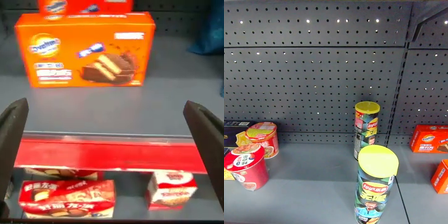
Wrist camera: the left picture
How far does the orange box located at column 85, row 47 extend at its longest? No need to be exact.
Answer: 177 millimeters
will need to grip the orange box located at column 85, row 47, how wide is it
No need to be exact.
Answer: 101 millimeters
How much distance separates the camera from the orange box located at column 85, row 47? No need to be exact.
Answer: 274 millimeters
